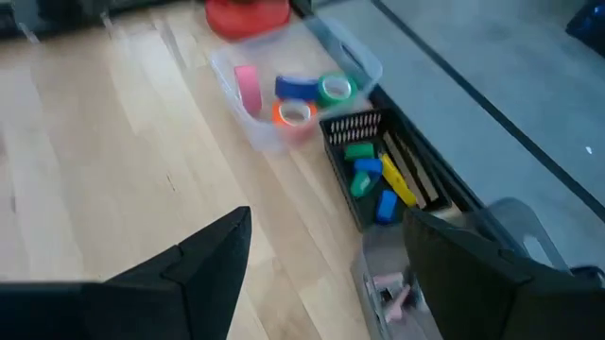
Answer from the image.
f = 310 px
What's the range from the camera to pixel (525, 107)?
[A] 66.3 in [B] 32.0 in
A
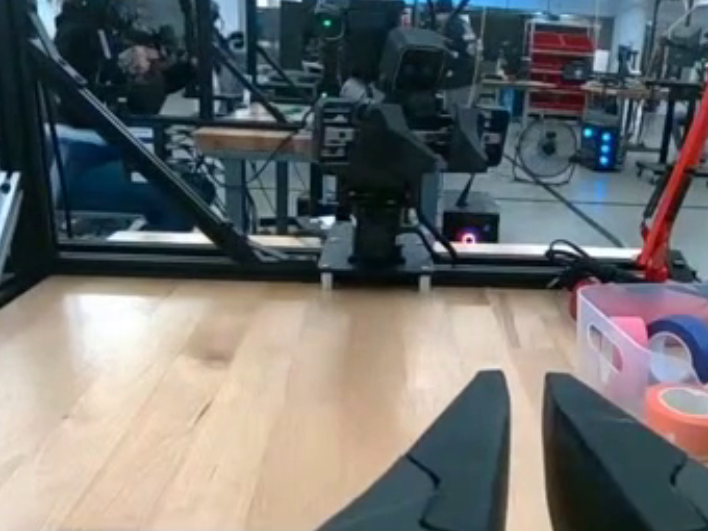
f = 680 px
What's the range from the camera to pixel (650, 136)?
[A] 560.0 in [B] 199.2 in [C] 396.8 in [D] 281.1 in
B
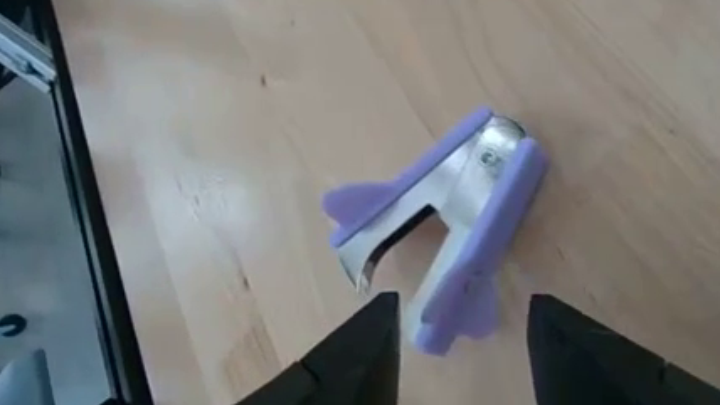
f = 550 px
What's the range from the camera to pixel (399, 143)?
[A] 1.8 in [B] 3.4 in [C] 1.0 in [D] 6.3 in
D
